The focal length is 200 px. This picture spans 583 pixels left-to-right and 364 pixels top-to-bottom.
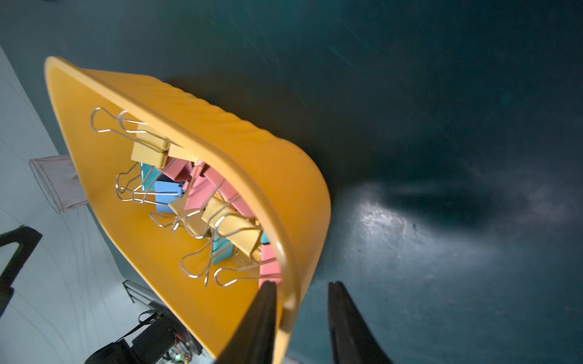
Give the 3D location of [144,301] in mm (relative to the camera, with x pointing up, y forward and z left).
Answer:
(-304, 537, 404)

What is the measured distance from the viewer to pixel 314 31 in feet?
0.355

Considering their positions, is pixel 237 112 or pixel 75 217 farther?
pixel 75 217

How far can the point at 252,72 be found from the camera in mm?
136

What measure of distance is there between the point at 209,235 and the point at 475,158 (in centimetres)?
20.8

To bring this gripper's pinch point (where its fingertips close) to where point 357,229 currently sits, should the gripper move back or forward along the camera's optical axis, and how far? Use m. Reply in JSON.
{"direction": "forward", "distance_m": 0.036}

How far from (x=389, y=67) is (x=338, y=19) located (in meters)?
0.034

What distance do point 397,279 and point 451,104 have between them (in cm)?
9.7

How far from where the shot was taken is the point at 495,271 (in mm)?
98

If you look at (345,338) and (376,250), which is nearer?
(345,338)

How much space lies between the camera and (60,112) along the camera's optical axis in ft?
0.557

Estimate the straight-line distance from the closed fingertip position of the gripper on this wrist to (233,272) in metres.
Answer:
0.114

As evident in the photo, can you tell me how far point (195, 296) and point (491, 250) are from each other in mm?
204

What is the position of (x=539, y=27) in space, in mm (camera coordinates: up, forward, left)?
(48, 70, -83)

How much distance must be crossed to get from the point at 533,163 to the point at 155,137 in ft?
0.786

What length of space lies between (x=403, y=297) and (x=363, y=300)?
0.028m

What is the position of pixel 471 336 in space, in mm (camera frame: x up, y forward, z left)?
(-83, 113, -96)

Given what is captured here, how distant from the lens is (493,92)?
0.264 feet

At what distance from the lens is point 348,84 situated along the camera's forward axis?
0.108 m

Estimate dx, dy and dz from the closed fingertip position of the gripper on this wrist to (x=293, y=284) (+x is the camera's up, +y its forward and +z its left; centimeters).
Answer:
(1.5, -2.1, 0.2)

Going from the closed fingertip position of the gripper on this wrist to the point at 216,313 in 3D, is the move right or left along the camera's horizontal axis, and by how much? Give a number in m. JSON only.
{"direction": "left", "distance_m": 0.067}

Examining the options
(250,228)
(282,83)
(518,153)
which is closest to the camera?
(518,153)

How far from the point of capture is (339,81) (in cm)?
11.0

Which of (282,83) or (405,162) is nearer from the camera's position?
(405,162)

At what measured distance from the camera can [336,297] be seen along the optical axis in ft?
0.253

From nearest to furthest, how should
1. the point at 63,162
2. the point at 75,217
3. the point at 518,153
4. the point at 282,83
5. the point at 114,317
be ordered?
the point at 518,153
the point at 282,83
the point at 63,162
the point at 75,217
the point at 114,317

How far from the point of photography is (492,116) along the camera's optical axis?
3.25 inches
